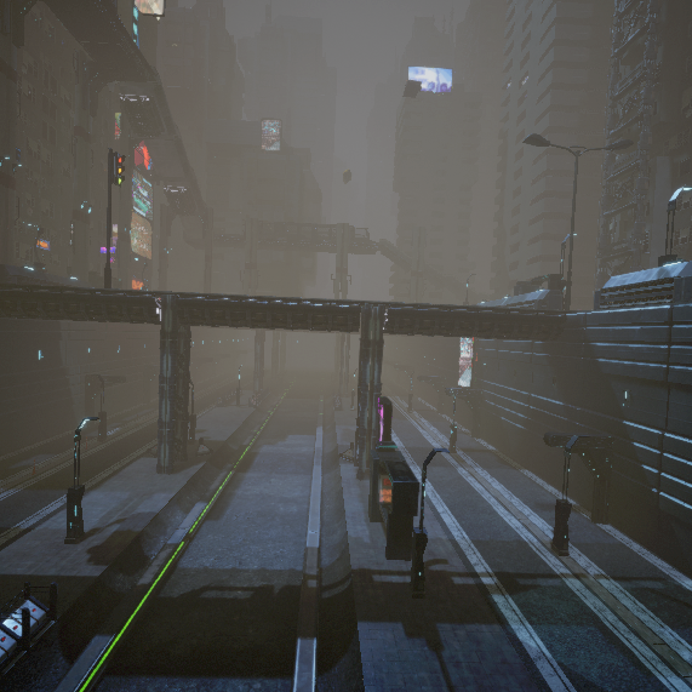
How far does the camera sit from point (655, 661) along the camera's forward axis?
12405 mm

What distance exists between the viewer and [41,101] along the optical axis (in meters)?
44.8

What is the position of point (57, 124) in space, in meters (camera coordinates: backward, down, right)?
(-47.52, -27.43, -35.76)

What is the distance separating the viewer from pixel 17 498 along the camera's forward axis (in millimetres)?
21122

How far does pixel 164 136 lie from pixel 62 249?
65.1ft

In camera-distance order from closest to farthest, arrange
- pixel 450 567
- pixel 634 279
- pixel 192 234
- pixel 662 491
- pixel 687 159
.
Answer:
pixel 450 567, pixel 662 491, pixel 634 279, pixel 687 159, pixel 192 234

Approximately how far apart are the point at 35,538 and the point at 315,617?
44.3 ft

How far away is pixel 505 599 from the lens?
1497 centimetres

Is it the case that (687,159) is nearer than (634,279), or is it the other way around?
(634,279)

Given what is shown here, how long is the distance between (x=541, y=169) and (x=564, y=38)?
17.7m

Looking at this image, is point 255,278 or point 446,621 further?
point 255,278

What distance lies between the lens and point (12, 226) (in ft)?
108

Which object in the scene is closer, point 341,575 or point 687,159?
point 341,575

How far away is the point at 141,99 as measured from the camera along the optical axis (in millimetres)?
46247

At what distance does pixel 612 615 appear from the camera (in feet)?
47.5

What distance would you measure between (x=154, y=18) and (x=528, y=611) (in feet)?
321

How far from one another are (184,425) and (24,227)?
33360 mm

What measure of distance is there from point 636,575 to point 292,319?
21.7 m

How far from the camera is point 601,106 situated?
5656 centimetres

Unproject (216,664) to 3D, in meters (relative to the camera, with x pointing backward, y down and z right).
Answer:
(-12.53, 10.46, -4.26)

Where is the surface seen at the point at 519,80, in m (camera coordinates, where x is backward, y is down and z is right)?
(-65.32, -43.95, 28.67)

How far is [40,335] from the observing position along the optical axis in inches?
1219

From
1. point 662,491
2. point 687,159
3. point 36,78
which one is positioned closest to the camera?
point 662,491
